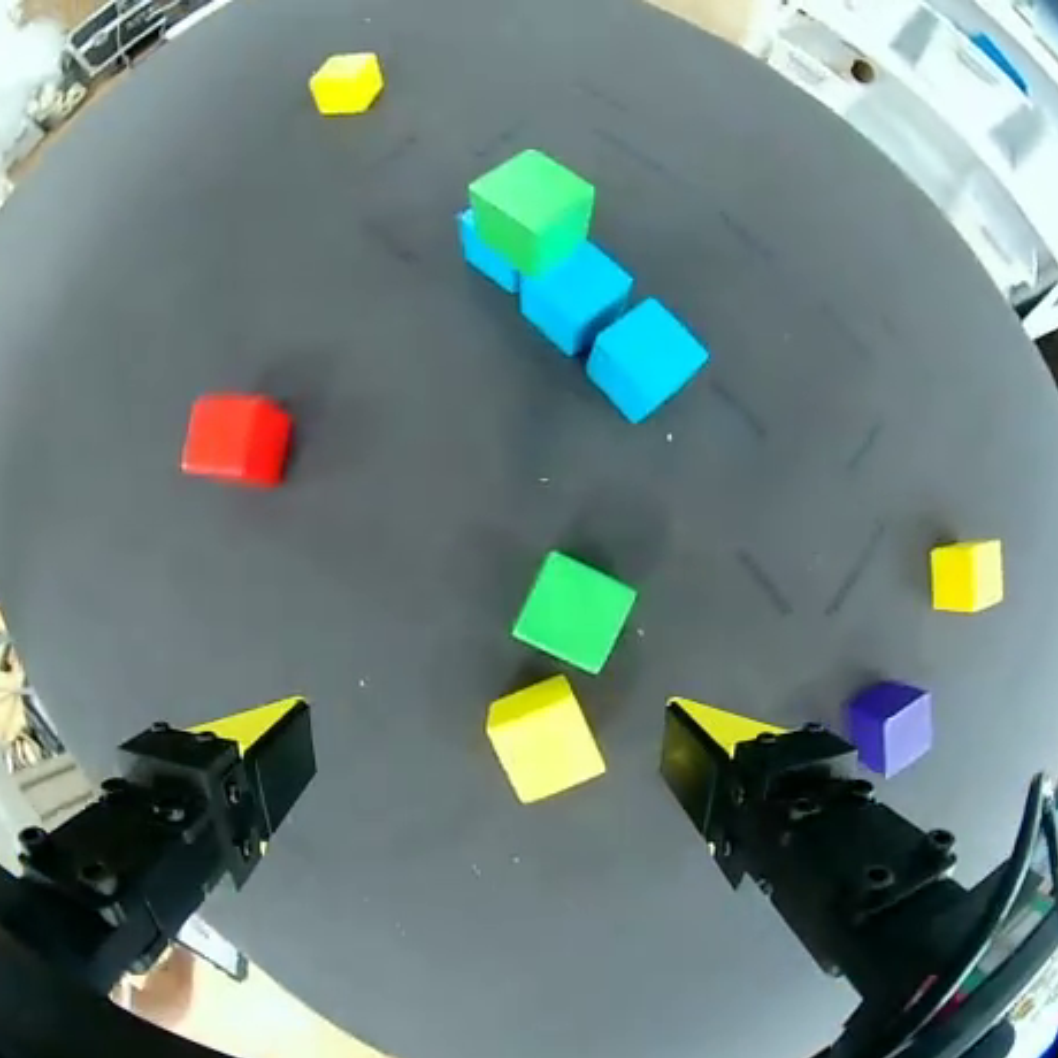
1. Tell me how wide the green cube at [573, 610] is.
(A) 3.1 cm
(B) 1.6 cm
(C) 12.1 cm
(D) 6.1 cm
A
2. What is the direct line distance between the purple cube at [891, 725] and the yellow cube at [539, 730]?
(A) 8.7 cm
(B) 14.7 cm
B
